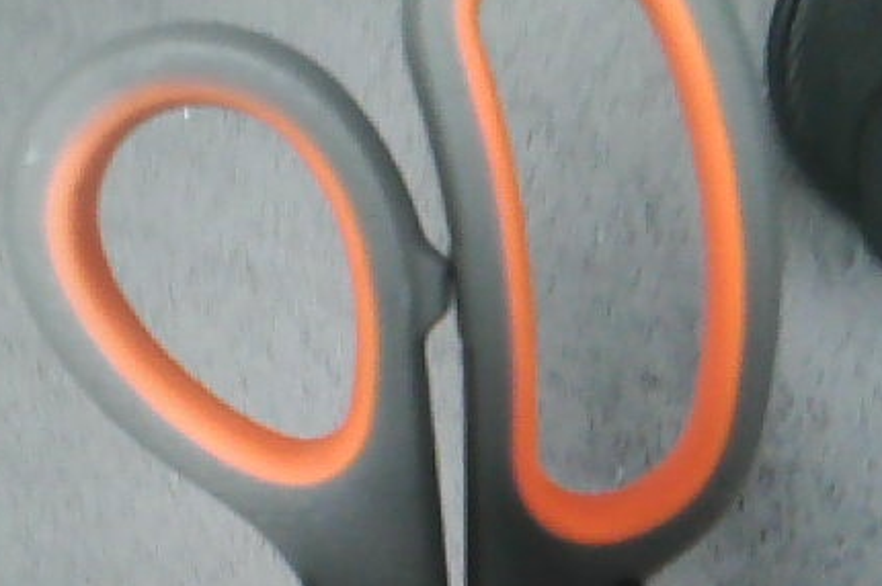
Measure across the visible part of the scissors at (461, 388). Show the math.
Real span ≈ 6.3 cm
Edges: (248, 520), (770, 198)
Apparent span = √((770 - 248)² + (520 - 198)²) = 613 px
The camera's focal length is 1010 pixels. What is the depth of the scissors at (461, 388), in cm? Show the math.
Distance = focal length × real span / apparent span = 1010 × 6.3 / 613 = 10.4 cm
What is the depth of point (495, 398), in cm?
10.3
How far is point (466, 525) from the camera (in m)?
0.109
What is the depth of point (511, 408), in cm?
10.3
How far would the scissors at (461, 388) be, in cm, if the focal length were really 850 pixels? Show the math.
Distance = focal length × real span / apparent span = 850 × 6.3 / 613 = 8.7 cm
